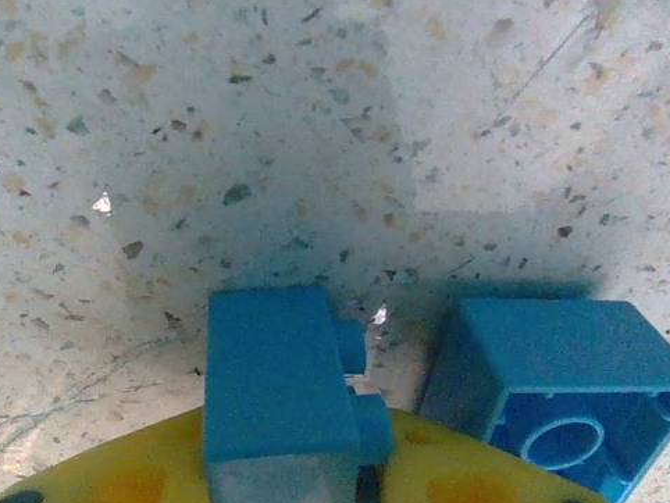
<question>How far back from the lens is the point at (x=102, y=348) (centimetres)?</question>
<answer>About 9.2 centimetres.</answer>
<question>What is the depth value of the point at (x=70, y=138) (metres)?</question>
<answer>It's 0.070 metres away.</answer>
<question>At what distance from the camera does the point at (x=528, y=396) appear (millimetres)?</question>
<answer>86 millimetres.</answer>
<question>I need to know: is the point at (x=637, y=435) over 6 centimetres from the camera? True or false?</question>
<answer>true</answer>
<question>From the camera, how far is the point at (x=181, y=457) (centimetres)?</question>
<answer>Its depth is about 7.1 centimetres.</answer>
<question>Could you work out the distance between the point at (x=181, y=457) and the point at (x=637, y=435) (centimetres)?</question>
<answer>Estimated: 7.2 centimetres.</answer>
